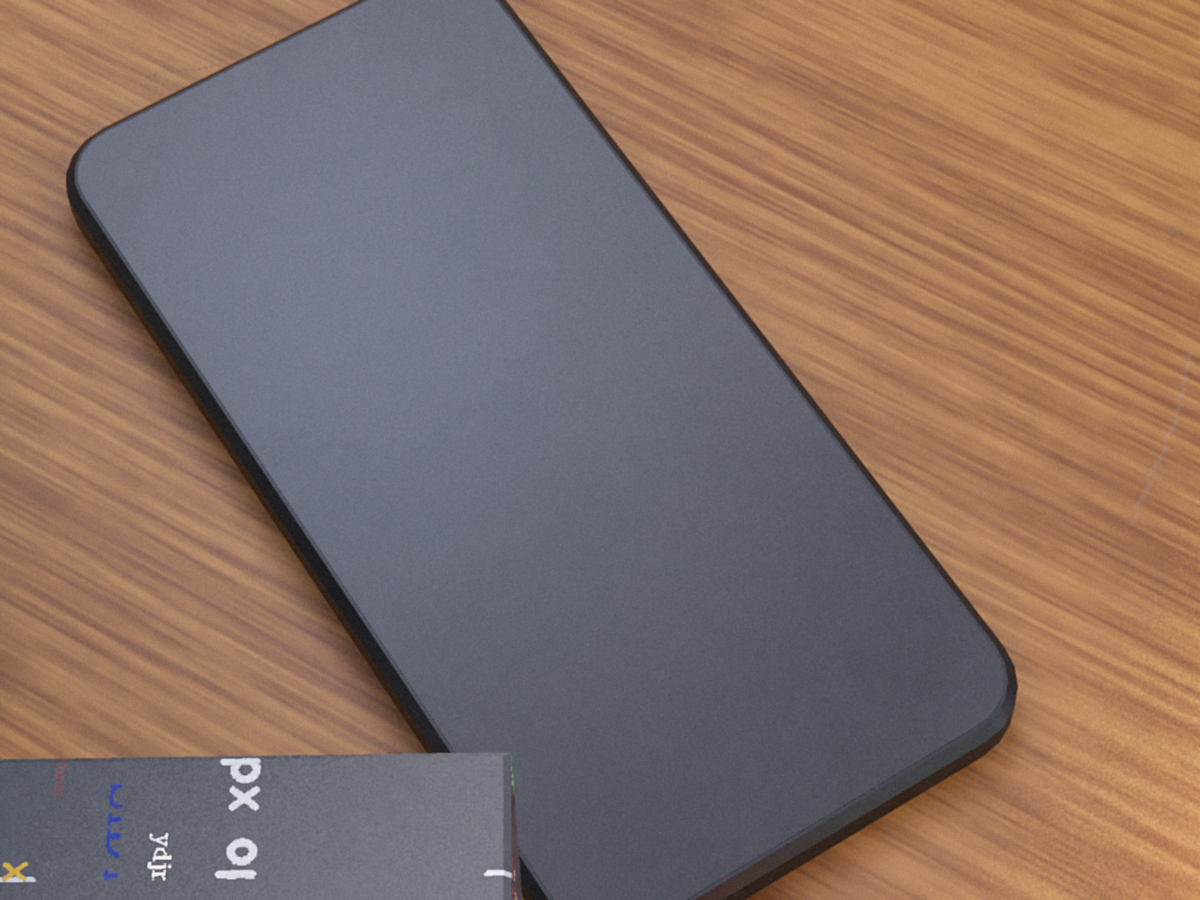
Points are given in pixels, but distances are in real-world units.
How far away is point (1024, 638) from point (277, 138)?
5.24 inches

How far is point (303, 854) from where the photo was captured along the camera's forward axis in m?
0.347

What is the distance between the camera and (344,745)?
1.491ft

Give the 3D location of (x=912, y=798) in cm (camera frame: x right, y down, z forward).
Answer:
(4.2, 4.7, 44.8)

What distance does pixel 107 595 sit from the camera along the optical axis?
0.466 meters

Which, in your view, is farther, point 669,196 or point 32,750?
point 669,196

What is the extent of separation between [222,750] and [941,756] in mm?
98

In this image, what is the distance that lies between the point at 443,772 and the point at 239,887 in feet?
0.081

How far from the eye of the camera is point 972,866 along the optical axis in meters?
0.445

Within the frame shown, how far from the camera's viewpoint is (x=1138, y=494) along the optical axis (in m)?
0.473

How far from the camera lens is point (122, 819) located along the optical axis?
349 millimetres

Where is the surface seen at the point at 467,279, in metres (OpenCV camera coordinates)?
(-0.019, -0.025, 0.482)

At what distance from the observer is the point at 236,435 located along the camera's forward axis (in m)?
0.470

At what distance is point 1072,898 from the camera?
443 millimetres

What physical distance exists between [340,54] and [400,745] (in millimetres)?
111

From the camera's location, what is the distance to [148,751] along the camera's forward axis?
0.454 meters

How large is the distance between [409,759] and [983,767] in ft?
0.406

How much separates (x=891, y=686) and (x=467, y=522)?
0.207 ft

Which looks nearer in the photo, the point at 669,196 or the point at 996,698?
the point at 996,698

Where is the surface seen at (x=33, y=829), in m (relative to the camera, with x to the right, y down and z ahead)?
(-0.059, 0.040, 0.349)

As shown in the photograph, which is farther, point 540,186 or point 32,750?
point 540,186
